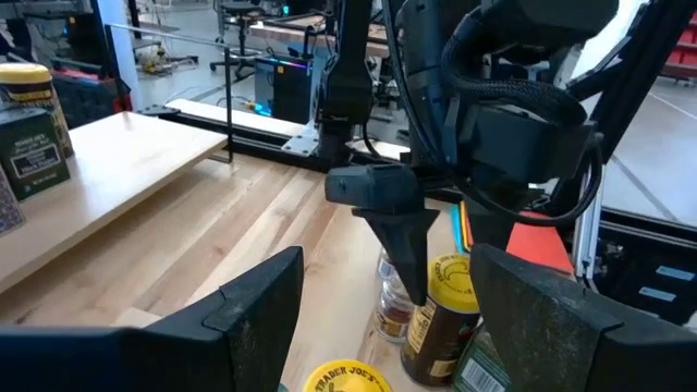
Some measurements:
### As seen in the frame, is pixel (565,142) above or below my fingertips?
above

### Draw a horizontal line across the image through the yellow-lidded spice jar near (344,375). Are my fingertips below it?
no

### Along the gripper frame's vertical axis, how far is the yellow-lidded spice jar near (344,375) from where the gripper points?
down 0.092m

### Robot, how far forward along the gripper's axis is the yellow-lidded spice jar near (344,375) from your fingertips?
0.043m

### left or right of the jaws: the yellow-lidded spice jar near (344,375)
left

